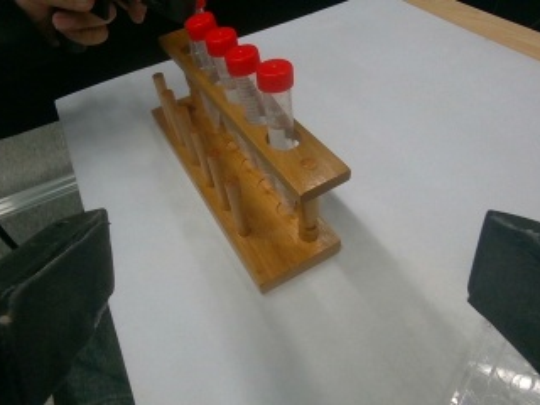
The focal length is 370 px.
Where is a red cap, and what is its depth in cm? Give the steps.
Position in the image: (274, 71)
Endpoints: (257, 75), (292, 75)
Apparent span = 292 - 257 = 35 px
True span ≈ 1.9 cm
Distance from the camera = focal length × true span / apparent span = 370 × 1.9 / 35 = 20.1 cm
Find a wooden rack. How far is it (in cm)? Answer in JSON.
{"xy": [284, 240], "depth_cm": 26.7}
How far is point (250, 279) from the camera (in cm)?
26.5
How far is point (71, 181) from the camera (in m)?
1.30
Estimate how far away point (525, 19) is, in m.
1.24
